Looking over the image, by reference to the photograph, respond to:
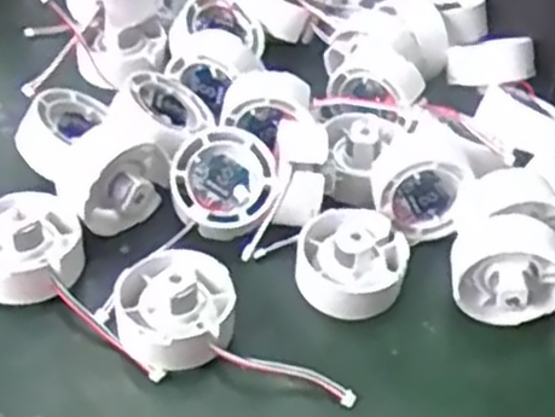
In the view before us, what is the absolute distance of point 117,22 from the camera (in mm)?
548

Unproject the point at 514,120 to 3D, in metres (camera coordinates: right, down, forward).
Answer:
(0.138, -0.051, 0.514)

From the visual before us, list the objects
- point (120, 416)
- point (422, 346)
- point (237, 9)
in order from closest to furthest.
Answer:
point (120, 416) < point (422, 346) < point (237, 9)

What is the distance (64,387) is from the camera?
15.69 inches

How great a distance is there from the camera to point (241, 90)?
494 mm

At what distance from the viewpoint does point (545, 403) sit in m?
0.421

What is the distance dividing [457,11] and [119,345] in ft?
1.017

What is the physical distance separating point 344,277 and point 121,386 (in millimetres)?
119

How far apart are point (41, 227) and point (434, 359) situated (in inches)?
7.95

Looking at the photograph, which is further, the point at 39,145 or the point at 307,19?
the point at 307,19

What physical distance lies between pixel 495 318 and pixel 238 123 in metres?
0.171

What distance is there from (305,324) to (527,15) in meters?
0.289

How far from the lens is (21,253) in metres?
0.430

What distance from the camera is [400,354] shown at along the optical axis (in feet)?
1.423

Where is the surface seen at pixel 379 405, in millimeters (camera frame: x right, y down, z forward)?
(47, 91, 406)

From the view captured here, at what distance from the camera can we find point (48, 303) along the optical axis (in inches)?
17.01

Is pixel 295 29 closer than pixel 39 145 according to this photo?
No

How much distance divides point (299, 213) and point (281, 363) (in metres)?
0.083

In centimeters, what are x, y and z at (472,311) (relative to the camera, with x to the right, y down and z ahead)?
(9.8, 5.2, 44.3)

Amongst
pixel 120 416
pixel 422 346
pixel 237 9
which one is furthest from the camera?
pixel 237 9

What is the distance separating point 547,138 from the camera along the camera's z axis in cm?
49.7

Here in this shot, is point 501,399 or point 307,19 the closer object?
point 501,399

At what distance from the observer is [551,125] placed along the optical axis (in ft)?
1.650
